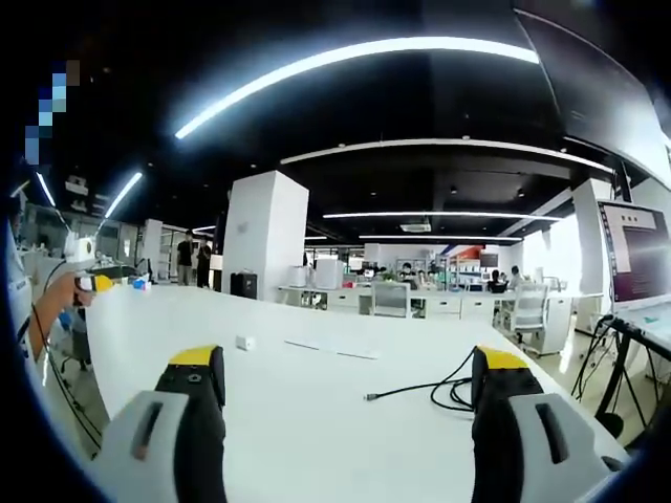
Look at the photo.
**Depth estimate for the spot at (515,131), please.**
About 2.00 m

**Depth estimate for the spot at (305,214), please.**
About 4.11 m

**Depth estimate for the spot at (417,266), please.**
About 5.43 m

**Depth estimate for the spot at (344,431), please.**
About 0.24 m

**Depth estimate for the spot at (369,343), please.**
About 0.70 m

**Depth estimate for the spot at (470,235), please.**
About 5.57 m

